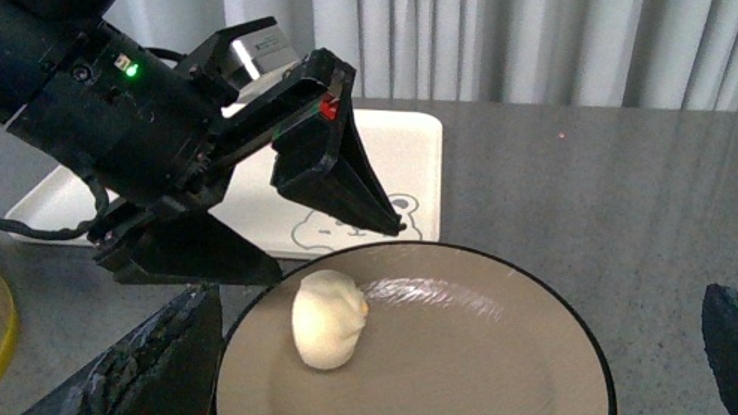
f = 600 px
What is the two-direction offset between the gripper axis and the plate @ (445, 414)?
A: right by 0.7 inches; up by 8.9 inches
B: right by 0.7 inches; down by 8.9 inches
B
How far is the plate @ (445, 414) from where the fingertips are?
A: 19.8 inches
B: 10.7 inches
B
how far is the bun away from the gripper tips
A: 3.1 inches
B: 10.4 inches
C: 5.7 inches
B
